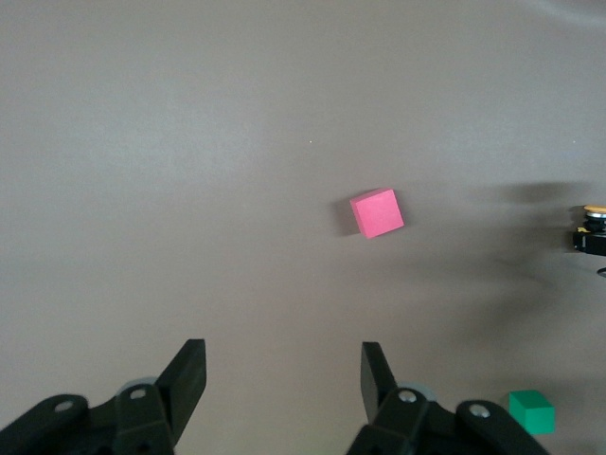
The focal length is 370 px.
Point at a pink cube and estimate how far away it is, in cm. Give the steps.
Position in the image: (377, 213)
Opposite edges: (370, 191), (384, 233)
Apparent size = sqrt((384 - 370)^2 + (233 - 191)^2) = 44 px
Actual size ≈ 6.6 cm
Distance = focal length * actual size / apparent size = 370 * 6.6 / 44 = 55.5 cm
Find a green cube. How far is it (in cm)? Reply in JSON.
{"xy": [531, 408], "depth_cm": 62.3}
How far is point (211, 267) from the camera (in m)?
0.622
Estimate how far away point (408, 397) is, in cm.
11.3
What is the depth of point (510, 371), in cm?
66.0
